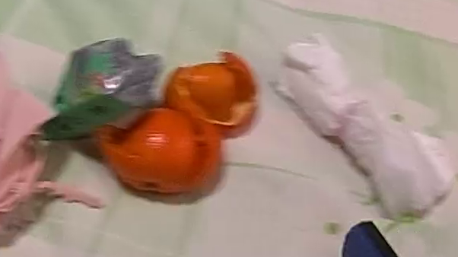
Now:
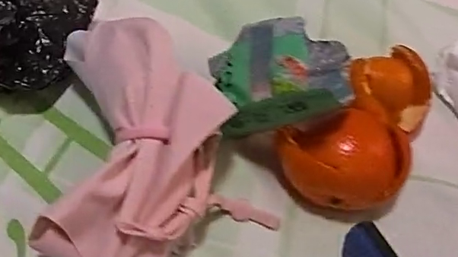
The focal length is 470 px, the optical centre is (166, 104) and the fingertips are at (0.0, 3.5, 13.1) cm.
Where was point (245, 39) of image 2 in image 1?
[73, 60]
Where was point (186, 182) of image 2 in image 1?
[16, 171]
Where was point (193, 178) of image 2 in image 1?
[23, 168]
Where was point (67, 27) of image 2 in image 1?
out of view
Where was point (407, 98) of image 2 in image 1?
[229, 96]
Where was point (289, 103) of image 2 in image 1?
[93, 107]
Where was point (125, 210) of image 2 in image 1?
out of view
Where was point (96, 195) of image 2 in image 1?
out of view
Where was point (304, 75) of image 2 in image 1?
[103, 85]
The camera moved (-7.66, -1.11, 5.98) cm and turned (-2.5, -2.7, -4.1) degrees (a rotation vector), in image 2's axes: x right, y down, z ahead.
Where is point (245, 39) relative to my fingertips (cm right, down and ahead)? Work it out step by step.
In image 1: (73, 60)
Lens distortion: small
Corrected for the turn = (73, 60) rotated by (2.5, 2.7, 4.1) degrees = (99, 34)
Shift in x = 99 - 245 = -146 px
Pixels from centre = 99 - 166 = -67 px
Depth = (focal length * move right - pixels from centre * move ahead) / shift = (470 * (-7.66) - (-67) * 5.98) / (-146) = (-3600.2 - (-400.66)) / (-146) = -3199.54 / (-146) = 21.9 cm
Right of the camera = (x - centre x) * depth / focal length = (245 - 166) * 21.9 / 470 = 3.7 cm
Down from the camera = (y - centre y) * depth / focal length = (39 - 104) * 21.9 / 470 = -3.0 cm
From the fingertips = (right, down, depth) - fingertips = (3.7, -3.0, 21.9) - (0.0, 3.5, 13.1) = (3.7, -6.5, 8.8) cm
Is that point where the fingertips would close? no
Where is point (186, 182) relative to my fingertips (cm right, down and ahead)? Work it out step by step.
In image 1: (16, 171)
Lens distortion: small
Corrected for the turn = (16, 171) rotated by (2.5, 2.7, 4.1) degrees = (37, 140)
Shift in x = 37 - 186 = -149 px
Pixels from centre = 37 - 166 = -129 px
Depth = (focal length * move right - pixels from centre * move ahead) / shift = (470 * (-7.66) - (-129) * 5.98) / (-149) = (-3600.2 - (-771.42)) / (-149) = -2828.78 / (-149) = 19.0 cm
Right of the camera = (x - centre x) * depth / focal length = (186 - 166) * 19.0 / 470 = 0.8 cm
Down from the camera = (y - centre y) * depth / focal length = (182 - 104) * 19.0 / 470 = 3.2 cm
From the fingertips = (right, down, depth) - fingertips = (0.8, 3.2, 19.0) - (0.0, 3.5, 13.1) = (0.8, -0.3, 5.9) cm
Is that point where the fingertips would close? no
